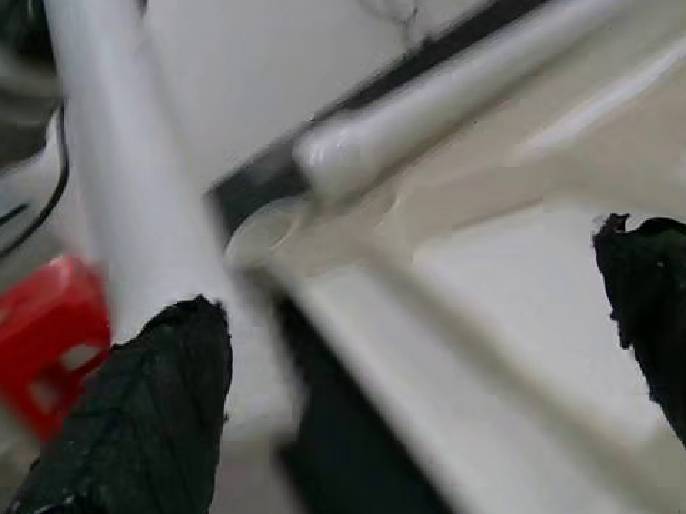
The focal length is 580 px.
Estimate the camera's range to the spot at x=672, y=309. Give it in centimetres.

about 8.1 centimeters

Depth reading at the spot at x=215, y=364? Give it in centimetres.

about 9.8 centimeters

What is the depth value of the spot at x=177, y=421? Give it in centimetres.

about 8.0 centimeters

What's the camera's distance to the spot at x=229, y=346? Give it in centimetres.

about 10.8 centimeters

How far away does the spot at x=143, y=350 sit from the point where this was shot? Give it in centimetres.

about 8.4 centimeters

